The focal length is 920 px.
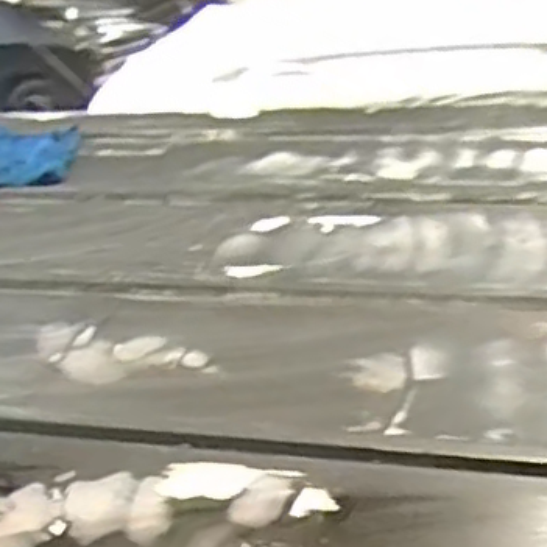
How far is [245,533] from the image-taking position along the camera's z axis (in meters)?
0.63

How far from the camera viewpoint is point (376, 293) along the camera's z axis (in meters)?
0.88

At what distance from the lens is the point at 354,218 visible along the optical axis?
1.05 metres

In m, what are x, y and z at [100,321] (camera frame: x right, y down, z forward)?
(-0.165, 0.048, 0.916)

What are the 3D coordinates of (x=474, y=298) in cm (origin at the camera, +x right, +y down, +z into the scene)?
(18.6, 2.2, 84.4)

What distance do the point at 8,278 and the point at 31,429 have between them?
284 millimetres

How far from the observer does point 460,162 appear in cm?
116.4

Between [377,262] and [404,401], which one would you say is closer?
[404,401]

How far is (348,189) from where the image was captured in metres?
1.11

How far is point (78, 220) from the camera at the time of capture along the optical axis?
112.6 cm

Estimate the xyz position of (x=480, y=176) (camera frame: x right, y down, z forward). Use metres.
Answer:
(0.248, -0.115, 1.106)

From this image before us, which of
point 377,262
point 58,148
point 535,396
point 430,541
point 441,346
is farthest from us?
point 58,148

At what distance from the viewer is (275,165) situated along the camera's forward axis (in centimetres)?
122.9

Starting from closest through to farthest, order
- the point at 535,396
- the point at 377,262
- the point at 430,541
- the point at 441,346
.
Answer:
1. the point at 430,541
2. the point at 535,396
3. the point at 441,346
4. the point at 377,262

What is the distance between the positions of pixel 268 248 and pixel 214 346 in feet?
0.67

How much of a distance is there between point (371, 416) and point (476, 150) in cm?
57.7

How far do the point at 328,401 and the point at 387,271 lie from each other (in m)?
0.22

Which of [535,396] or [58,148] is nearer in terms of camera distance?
[535,396]

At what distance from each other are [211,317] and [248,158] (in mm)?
416

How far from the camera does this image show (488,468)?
645 mm

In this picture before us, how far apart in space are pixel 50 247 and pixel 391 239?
0.39 metres

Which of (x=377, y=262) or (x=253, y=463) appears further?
(x=377, y=262)

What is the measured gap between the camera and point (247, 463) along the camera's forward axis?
0.71 metres
